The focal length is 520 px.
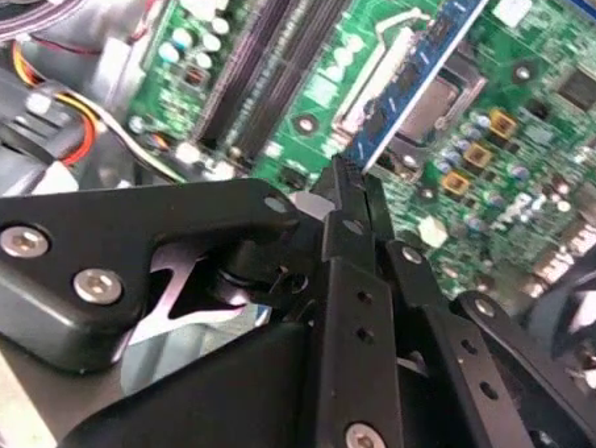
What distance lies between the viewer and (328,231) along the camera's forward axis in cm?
12.0

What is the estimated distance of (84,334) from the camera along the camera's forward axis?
0.070m

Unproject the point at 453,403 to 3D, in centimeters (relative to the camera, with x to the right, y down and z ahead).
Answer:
(2.5, 2.9, 8.3)

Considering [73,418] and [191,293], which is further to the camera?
[191,293]

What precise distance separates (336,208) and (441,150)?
0.453 feet

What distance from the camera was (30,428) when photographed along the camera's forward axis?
68mm

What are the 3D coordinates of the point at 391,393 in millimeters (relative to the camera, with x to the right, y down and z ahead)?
(14, 25, 76)

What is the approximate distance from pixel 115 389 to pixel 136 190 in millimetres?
38

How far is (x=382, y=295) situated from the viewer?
3.91 inches

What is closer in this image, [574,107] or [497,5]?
[497,5]

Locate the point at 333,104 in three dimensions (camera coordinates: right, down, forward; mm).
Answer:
(17, -58, 255)

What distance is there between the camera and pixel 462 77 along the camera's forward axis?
0.241 m

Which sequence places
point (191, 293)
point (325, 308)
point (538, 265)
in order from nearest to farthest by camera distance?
1. point (325, 308)
2. point (191, 293)
3. point (538, 265)

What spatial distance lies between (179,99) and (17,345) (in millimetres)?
202

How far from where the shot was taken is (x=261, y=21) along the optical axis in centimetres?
23.2

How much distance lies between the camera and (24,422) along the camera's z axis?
0.227 ft

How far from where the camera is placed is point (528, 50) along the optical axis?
238 millimetres

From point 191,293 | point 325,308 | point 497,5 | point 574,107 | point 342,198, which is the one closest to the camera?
point 325,308

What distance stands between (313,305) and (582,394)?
5.9 cm

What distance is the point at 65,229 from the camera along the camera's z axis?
82 mm

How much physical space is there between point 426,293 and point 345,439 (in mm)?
59

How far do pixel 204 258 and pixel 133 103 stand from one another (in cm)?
17.6

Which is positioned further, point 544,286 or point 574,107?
point 544,286
